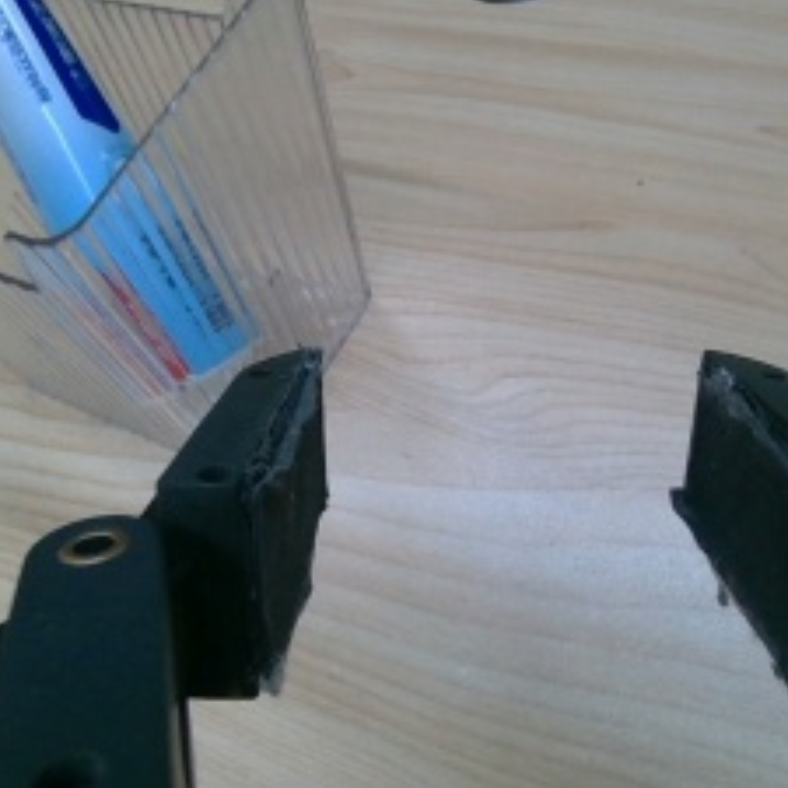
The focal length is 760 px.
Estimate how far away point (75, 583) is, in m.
0.064
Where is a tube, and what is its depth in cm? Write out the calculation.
Position in the image: (82, 173)
Opposite edges: (24, 184), (119, 126)
Size in pixels = √((119 - 24)² + (184 - 126)²) = 111 px
Actual size ≈ 2.8 cm
Depth = focal length · actual size / size in pixels = 760 · 2.8 / 111 = 19.2 cm
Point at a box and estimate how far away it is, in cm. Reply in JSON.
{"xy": [232, 208], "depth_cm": 17.5}
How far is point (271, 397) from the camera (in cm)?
9.1
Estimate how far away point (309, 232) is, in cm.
20.9
